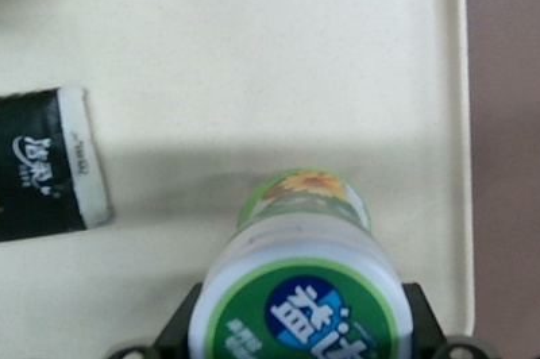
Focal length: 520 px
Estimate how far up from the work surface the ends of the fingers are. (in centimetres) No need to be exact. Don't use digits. seven centimetres
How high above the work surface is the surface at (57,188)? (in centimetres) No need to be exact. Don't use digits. three centimetres
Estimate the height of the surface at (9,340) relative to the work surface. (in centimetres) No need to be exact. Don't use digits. zero centimetres
